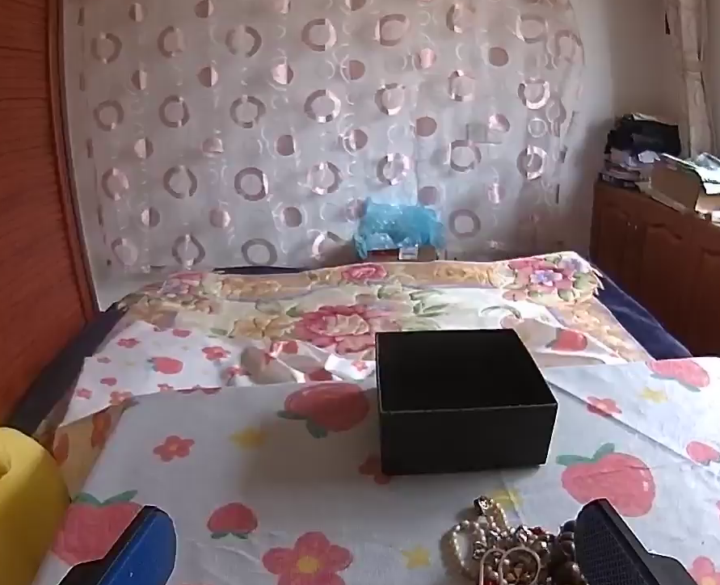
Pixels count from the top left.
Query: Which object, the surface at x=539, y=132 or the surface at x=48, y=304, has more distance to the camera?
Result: surface at x=539, y=132
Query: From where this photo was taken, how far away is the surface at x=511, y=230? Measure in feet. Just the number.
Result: 7.5
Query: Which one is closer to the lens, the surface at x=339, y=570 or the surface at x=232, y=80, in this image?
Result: surface at x=339, y=570
